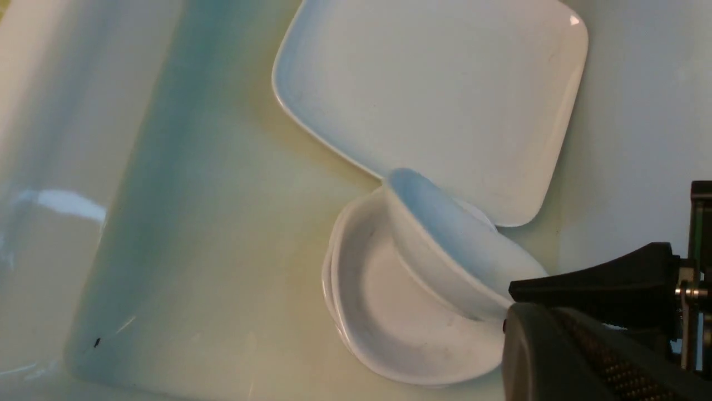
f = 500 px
Query: Work out how much farther the spot at (592, 76) lies from the camera than the spot at (661, 60) does.
Result: 6.6 cm
Query: the camera and the spot at (528, 192) less than 20 cm apart? True or false?
Result: False
Query: Find the distance between the spot at (651, 77) and the camera.
Result: 36.8 cm
